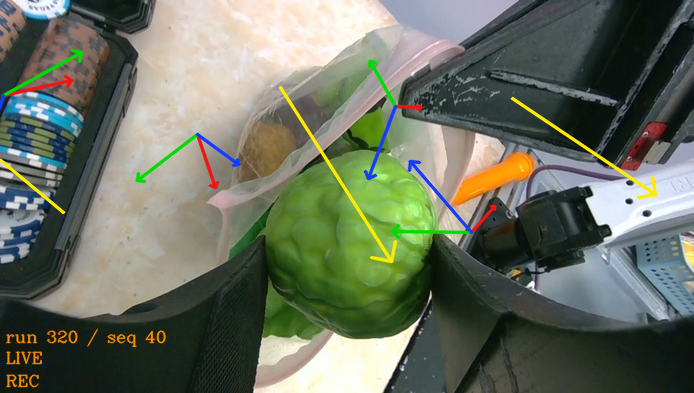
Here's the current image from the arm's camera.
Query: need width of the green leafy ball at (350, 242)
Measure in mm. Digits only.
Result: 61
